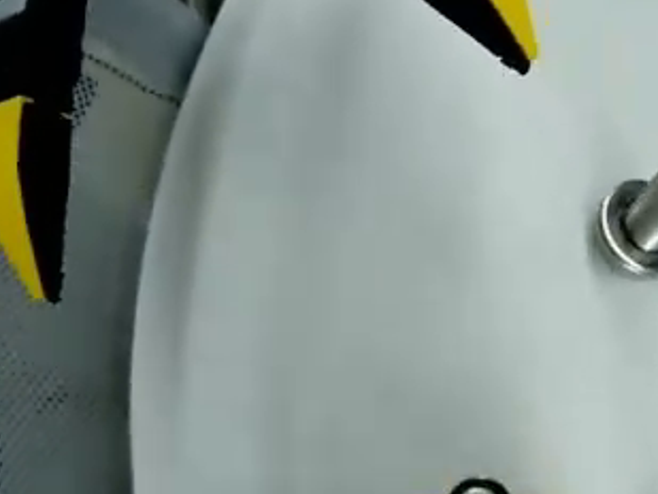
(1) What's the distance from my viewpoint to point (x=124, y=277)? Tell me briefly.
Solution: 8.5 inches from the camera.
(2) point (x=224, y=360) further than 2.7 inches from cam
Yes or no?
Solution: Yes
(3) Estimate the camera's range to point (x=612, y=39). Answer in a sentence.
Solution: I'd estimate 7.0 inches.
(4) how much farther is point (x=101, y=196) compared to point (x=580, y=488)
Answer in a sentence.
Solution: Depth difference is 4.1 inches.
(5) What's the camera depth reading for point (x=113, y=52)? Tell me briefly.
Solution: 8.8 inches or so.
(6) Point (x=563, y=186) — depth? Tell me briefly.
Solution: Approximately 6.2 inches.
